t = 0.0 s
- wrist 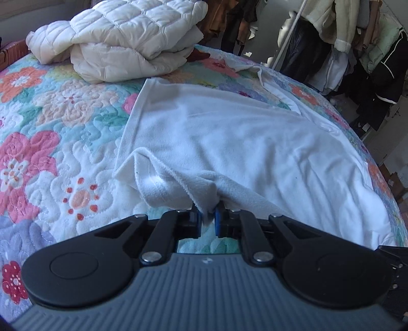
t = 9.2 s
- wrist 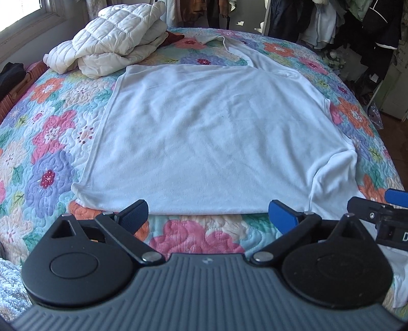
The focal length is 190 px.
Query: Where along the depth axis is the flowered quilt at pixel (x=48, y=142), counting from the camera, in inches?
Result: 14.8
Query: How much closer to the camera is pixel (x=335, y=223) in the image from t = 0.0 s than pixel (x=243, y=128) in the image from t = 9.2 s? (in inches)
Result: 6.0
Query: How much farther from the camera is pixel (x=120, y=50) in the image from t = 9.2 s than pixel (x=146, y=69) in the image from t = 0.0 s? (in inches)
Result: 5.8
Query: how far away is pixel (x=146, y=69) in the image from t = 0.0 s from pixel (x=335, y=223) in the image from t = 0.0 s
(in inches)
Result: 19.1
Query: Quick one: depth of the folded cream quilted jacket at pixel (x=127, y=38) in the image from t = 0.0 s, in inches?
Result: 12.4
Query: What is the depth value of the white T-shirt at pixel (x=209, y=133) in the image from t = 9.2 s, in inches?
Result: 16.4
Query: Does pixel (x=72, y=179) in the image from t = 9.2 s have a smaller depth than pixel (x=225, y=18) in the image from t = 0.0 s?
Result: yep
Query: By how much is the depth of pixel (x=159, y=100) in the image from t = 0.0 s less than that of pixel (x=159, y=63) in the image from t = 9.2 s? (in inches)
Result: 10.2
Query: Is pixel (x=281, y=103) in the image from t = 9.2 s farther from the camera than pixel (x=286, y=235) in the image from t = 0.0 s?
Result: yep
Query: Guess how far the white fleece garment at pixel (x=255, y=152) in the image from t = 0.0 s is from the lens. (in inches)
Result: 12.8
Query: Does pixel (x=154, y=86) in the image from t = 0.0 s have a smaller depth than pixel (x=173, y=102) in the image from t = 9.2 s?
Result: yep
